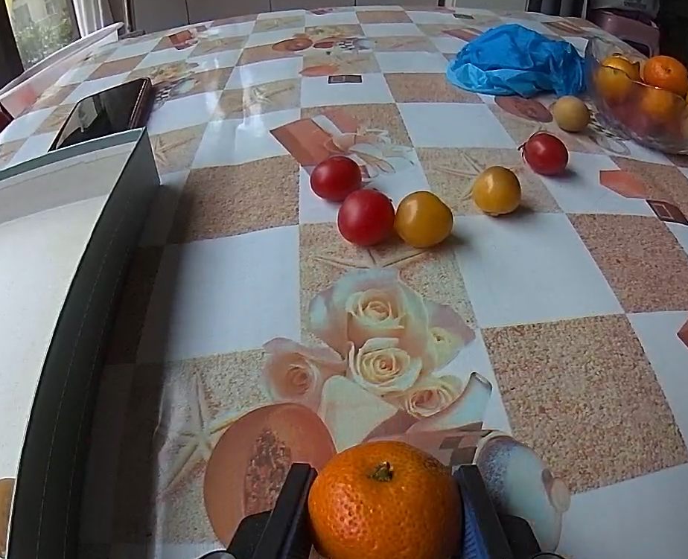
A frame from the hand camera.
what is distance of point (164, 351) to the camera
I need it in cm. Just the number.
16.0

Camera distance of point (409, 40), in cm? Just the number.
42.6

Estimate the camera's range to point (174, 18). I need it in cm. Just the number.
135.4

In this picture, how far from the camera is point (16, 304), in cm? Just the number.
18.0

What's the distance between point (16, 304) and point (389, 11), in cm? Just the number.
55.0

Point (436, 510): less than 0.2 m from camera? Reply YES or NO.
YES

